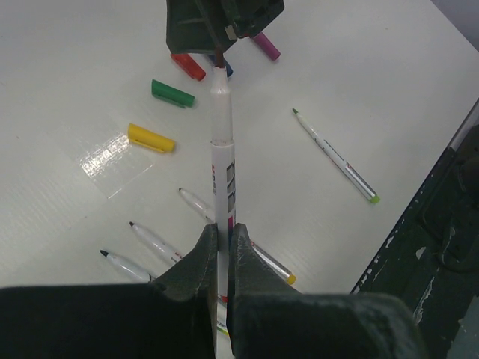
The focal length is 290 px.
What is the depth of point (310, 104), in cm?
33.1
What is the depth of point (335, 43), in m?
0.373
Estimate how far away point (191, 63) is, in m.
0.290
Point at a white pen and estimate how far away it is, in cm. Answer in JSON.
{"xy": [221, 116], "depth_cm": 11.1}
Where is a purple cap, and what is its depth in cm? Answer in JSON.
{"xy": [266, 48], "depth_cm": 32.7}
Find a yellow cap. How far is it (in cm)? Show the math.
Pixel: (140, 136)
Edges: (128, 131), (173, 149)
Span in the image = √((173 - 128)² + (149 - 131)²) = 48 px
Real span ≈ 4.1 cm
Depth = focal length × real span / span in the image = 290 × 4.1 / 48 = 24.8 cm
